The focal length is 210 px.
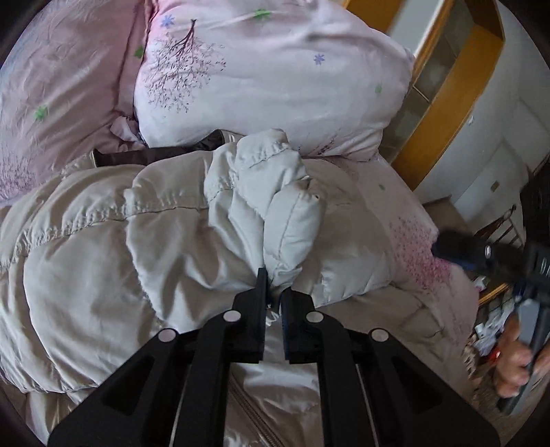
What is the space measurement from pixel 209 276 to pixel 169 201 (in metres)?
0.057

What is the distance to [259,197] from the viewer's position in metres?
0.122

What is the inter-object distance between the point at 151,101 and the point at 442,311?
0.592m

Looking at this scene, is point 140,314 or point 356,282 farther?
point 356,282

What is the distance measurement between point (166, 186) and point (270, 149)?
0.076m

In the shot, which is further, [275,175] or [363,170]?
[363,170]

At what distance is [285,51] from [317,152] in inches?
7.97

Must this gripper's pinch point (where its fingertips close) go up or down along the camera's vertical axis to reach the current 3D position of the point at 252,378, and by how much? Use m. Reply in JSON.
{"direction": "down", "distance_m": 0.075}

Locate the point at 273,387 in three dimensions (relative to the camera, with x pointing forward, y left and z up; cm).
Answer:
(11.7, 0.1, -11.5)

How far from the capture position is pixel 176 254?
114 millimetres

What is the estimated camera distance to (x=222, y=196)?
5.48 inches

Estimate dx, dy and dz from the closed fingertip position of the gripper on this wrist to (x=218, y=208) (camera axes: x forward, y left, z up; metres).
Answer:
(0.006, 0.037, 0.045)

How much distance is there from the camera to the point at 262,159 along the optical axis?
122 millimetres

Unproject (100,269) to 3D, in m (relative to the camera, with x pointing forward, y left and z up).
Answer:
(0.090, 0.101, -0.026)

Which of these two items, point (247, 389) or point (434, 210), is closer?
point (247, 389)

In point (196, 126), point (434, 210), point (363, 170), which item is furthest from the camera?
point (434, 210)

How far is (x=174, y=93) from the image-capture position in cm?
22.7

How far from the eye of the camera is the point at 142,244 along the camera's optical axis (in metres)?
0.108

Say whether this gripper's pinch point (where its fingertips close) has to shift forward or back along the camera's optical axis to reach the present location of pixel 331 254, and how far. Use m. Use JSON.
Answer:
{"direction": "forward", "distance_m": 0.055}

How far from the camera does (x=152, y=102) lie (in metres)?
0.228

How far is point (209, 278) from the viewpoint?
11.8cm

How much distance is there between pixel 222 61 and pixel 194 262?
0.262m

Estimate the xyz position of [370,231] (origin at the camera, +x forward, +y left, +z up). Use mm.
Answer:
(225, -110, -7)

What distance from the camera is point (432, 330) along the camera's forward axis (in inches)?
7.59

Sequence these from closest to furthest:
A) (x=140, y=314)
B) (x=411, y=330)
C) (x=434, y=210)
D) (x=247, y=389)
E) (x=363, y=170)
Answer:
1. (x=140, y=314)
2. (x=247, y=389)
3. (x=411, y=330)
4. (x=363, y=170)
5. (x=434, y=210)

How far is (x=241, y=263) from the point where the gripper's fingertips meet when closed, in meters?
0.023

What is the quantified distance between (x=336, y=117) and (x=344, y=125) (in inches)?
1.17
